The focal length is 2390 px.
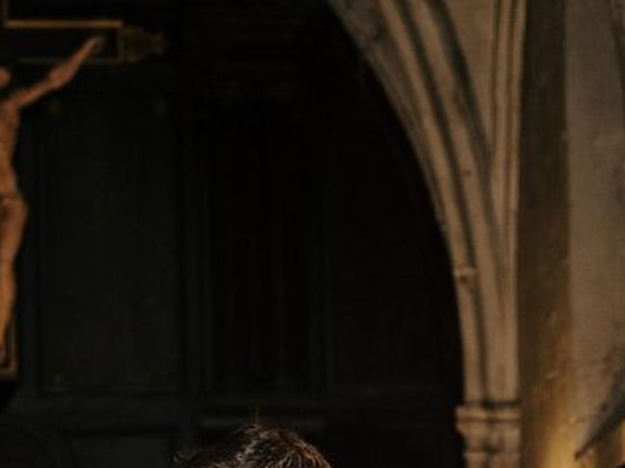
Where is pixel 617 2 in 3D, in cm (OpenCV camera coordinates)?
(97, -74, 768)

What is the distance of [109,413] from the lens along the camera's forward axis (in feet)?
43.0

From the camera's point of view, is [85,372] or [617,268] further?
[85,372]

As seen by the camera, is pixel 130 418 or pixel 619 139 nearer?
pixel 619 139

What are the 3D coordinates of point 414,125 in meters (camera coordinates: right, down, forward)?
(0.54, -0.57, 12.63)

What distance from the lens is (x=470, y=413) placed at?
1256 centimetres

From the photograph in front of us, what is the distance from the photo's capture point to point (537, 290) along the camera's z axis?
1185 centimetres

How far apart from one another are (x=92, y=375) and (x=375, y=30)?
247cm

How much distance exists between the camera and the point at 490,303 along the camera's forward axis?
41.0 ft

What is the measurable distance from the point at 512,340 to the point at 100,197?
244cm

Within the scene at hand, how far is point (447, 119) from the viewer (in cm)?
1237

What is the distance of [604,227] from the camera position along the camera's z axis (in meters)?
10.8

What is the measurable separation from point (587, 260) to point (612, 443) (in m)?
0.92

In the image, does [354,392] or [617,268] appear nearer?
[617,268]

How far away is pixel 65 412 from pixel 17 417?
0.27m

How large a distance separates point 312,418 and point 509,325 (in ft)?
4.23

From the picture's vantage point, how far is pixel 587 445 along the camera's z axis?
10.9 metres

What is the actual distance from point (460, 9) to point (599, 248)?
71.6 inches

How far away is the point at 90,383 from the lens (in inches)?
517

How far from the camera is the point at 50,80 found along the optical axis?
42.2 feet

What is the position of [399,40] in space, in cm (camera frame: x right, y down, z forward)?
(44, -99, 1230)
